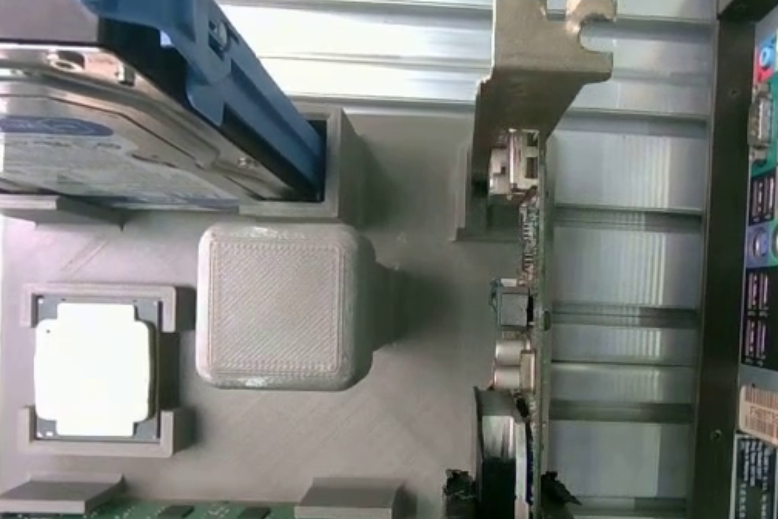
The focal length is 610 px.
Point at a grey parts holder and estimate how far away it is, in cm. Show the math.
Pixel: (290, 301)
Edge pixels: (288, 388), (293, 223)
Size in pixels = √((293 - 288)² + (388 - 223)²) = 165 px
Physical size ≈ 2.8 cm
Depth = focal length · physical size / size in pixels = 610 · 2.8 / 165 = 10.4 cm
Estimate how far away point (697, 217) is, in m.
0.252
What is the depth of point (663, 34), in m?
0.250
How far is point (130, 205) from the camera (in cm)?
22.4
